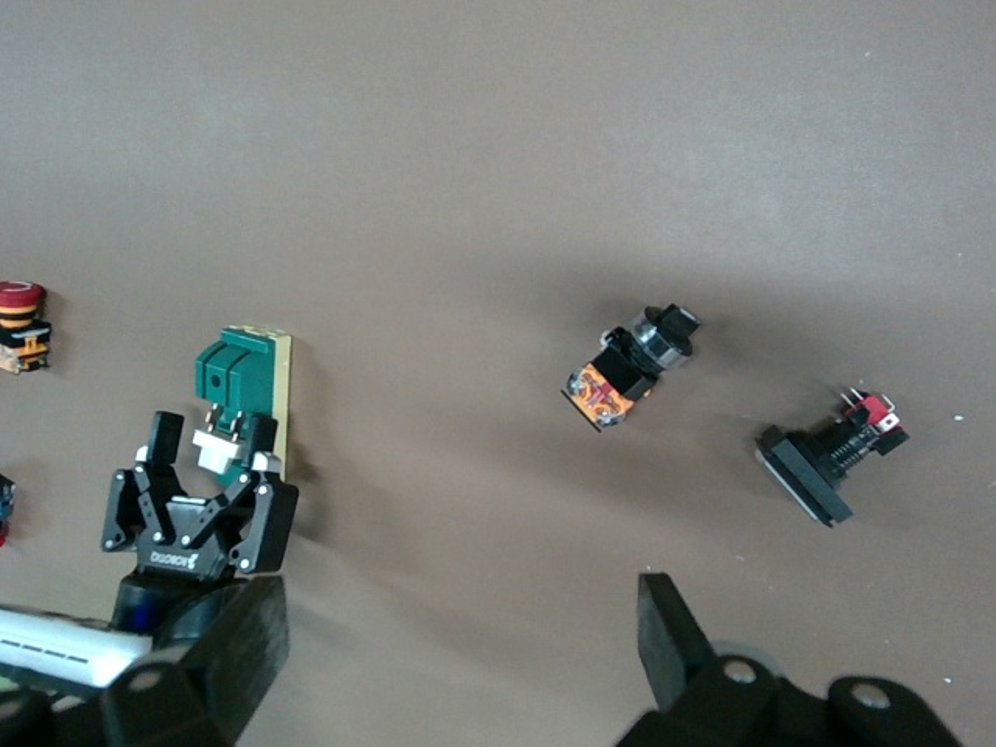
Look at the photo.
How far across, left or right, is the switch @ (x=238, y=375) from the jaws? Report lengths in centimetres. left 16.2
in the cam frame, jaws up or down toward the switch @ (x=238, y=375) up
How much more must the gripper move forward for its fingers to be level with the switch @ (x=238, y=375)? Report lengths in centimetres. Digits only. 24.1
